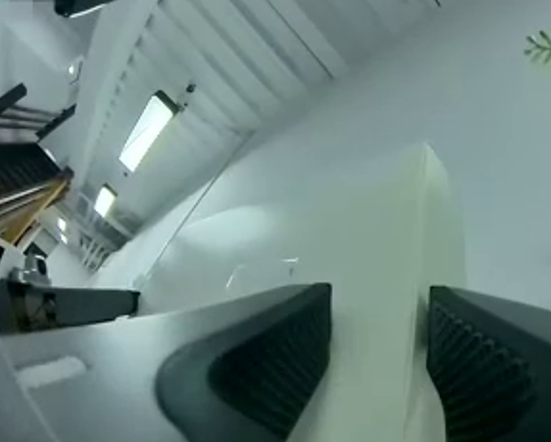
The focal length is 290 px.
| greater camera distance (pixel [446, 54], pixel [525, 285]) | pixel [446, 54] |
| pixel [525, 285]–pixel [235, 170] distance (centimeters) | 152.7 |
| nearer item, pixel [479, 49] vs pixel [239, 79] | pixel [479, 49] |
